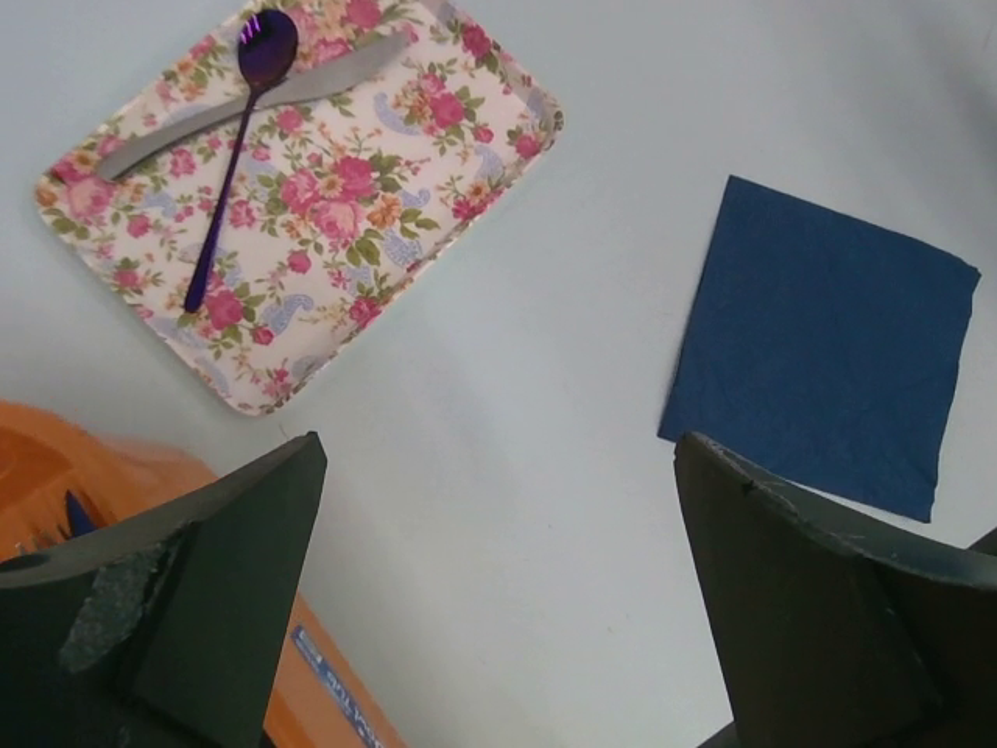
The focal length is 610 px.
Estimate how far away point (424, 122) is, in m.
0.420
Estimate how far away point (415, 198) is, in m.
0.414
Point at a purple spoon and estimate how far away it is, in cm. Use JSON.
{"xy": [237, 148], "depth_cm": 40.1}
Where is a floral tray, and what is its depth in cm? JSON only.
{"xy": [405, 203], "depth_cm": 41.3}
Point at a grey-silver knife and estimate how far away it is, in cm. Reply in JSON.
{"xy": [257, 105], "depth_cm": 40.9}
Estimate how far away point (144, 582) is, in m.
0.077
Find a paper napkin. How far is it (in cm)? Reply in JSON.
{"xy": [826, 343], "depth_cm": 43.0}
